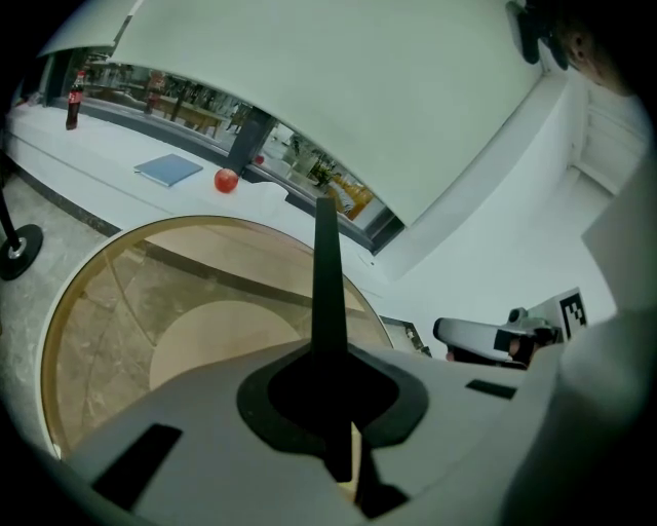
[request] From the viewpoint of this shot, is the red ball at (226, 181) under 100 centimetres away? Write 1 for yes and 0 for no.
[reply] 1
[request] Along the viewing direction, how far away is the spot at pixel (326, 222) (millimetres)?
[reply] Its depth is about 119 millimetres.
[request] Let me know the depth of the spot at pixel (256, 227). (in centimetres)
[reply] Close to 34.3 centimetres.
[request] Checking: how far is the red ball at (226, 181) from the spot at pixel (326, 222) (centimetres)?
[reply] About 48.9 centimetres apart.
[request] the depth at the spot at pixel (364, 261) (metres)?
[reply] It's about 0.832 metres away.
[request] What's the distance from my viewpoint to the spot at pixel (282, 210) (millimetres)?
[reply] The spot at pixel (282, 210) sits about 624 millimetres away.
